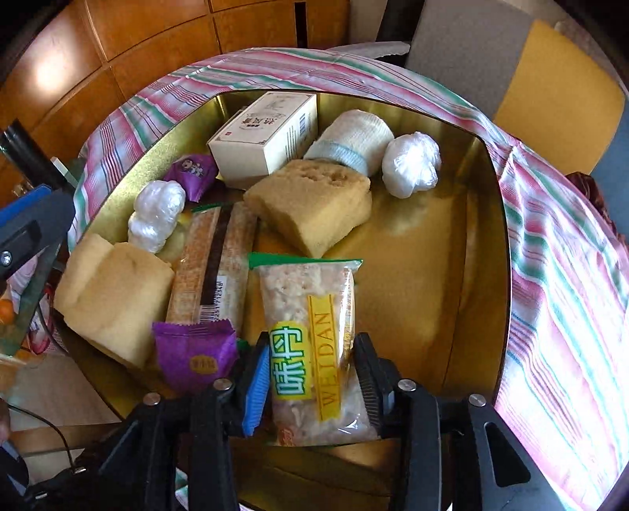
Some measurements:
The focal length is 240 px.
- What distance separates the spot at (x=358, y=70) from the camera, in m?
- approx. 0.295 meters
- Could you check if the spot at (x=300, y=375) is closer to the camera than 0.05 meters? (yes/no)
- no
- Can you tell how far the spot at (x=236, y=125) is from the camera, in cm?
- approx. 15.5 centimeters
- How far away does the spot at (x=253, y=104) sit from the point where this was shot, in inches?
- approx. 6.7 inches
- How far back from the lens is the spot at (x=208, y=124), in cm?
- approx. 20.4 centimeters
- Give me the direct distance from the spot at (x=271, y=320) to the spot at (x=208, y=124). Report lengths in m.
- approx. 0.226 meters
